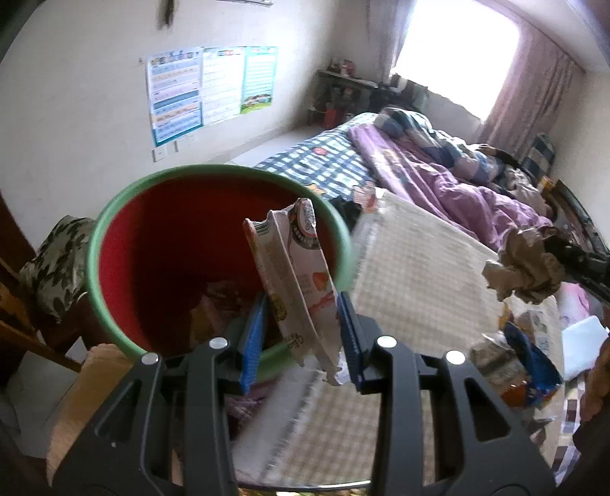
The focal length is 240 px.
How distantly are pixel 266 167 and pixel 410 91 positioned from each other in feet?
7.327

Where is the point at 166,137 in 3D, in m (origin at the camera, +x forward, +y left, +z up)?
(1.181, 0.856, 0.633)

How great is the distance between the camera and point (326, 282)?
0.375 ft

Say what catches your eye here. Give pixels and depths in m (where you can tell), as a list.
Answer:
- flattened pink-and-white wrapper (297, 275): 0.115 m
- wad (522, 267)
- patterned cushion (57, 267)

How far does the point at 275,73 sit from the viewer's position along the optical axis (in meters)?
1.668

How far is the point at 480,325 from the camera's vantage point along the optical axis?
23.3 centimetres

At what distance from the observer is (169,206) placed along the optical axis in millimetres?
251

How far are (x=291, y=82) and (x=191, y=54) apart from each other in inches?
46.99

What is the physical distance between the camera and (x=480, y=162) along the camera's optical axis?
1108 millimetres

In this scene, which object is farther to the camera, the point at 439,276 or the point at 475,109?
the point at 475,109

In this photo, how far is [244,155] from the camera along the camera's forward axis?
1.902 meters

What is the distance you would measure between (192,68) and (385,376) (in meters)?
1.605

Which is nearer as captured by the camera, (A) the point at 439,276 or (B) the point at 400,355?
(B) the point at 400,355

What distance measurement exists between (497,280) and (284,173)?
874 millimetres

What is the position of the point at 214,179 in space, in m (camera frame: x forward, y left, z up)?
(0.266, 0.109, 0.072)

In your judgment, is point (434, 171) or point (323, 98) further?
point (323, 98)

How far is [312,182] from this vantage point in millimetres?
929

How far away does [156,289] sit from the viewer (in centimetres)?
26.3
